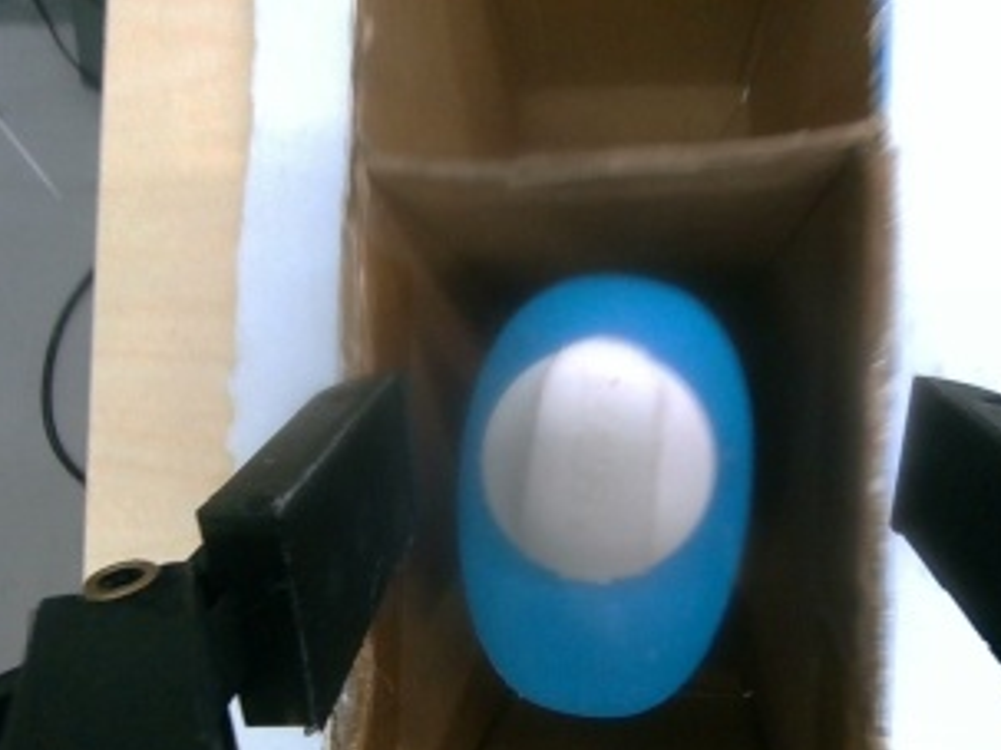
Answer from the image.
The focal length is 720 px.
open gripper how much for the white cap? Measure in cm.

3.1 cm.

